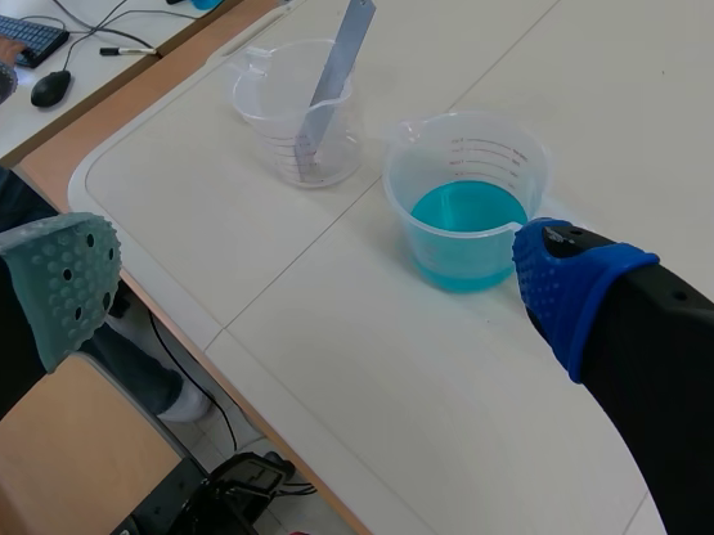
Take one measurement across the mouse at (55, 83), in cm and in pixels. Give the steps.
Real span ~ 8.9 cm
Edge pixels: (35, 104), (67, 72)
Span in pixels = sqrt((67 - 35)**2 + (104 - 72)**2) = 45 px
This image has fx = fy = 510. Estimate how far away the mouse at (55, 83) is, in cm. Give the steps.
Depth = focal length * real span / span in pixels = 510 * 8.9 / 45 = 100.9 cm
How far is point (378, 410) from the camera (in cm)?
30.7
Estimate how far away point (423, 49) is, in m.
0.51
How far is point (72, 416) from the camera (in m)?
0.56
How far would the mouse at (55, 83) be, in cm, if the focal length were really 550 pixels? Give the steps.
Depth = focal length * real span / span in pixels = 550 * 8.9 / 45 = 108.8 cm
